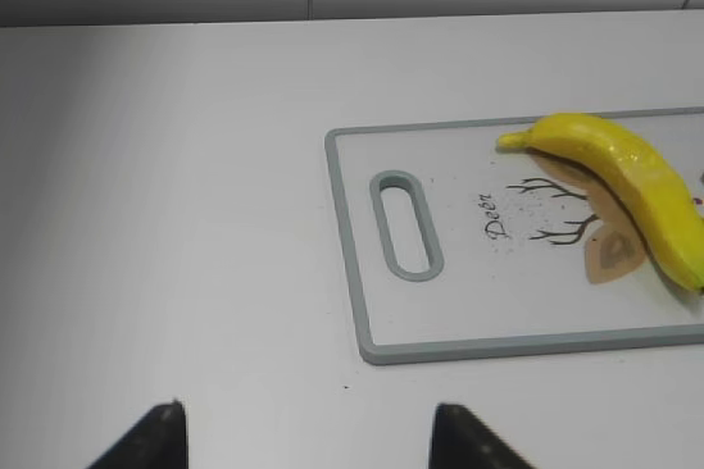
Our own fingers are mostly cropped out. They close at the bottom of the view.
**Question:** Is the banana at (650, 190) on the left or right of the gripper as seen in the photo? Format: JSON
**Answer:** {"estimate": "right"}

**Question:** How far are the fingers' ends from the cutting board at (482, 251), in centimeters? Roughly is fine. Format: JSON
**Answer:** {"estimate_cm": 35}

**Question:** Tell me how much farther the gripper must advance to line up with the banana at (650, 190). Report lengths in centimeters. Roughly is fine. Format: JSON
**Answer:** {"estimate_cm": 33}

